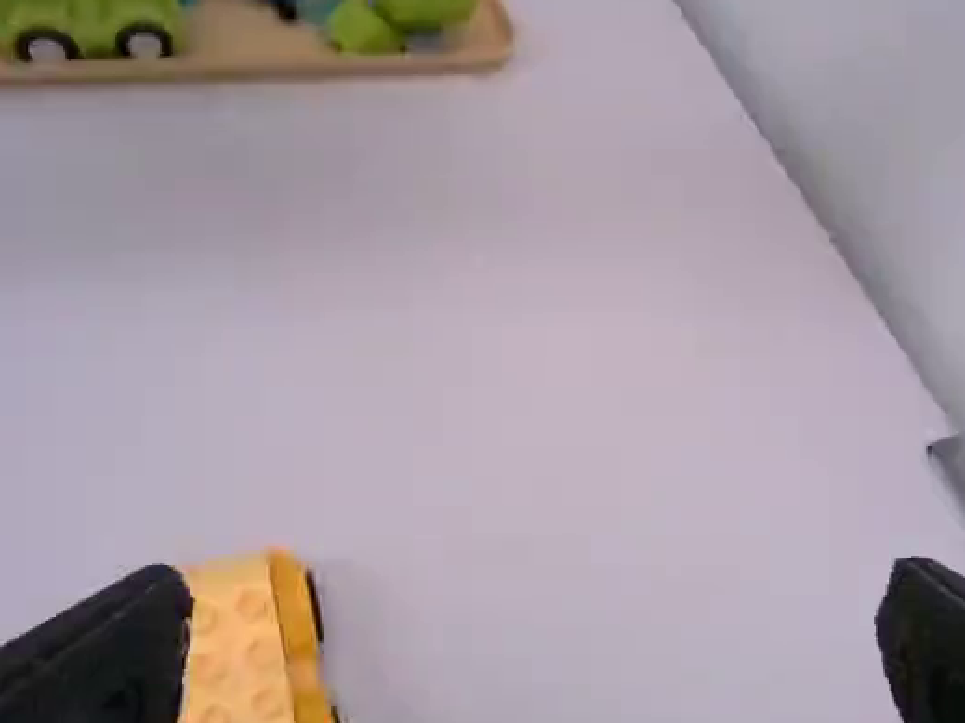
Q: Sideways distance, fingertips to the green car at (51, 15), in m?
A: left by 0.261 metres
Q: How far must I push the gripper forward so the fingertips line up with the green car at (51, 15), in m?
A: 0.351 metres
Q: you need to point at the green car at (51, 15) - up or down in your camera picture?
A: up
